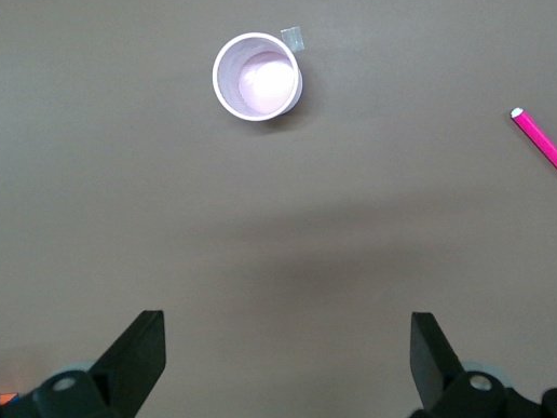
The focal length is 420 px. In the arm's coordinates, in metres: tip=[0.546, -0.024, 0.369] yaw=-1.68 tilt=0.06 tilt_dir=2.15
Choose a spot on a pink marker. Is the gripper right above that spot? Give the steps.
Pink marker: pixel (519, 115)
Where the gripper would land: (322, 174)
Error right in the image ~ 0.243 m
Error up in the image ~ 0.071 m
Image right, in the arm's axes = (cos(yaw), sin(yaw)) = (cos(-1.68), sin(-1.68)) = (-0.109, -0.994)
Image up, in the arm's axes = (-sin(yaw), cos(yaw)) = (0.994, -0.109)
Move = error right * image right + error up * image up = 0.243 * (-0.109, -0.994) + 0.071 * (0.994, -0.109) = (0.044, -0.249) m
Target = tip + move = (0.546, -0.024) + (0.044, -0.249) = (0.590, -0.273) m
Length of the move = sqrt(0.044**2 + (-0.249)**2) = 0.253 m
Lined up (within 0.02 m)? 0.253 >= 0.02, so no
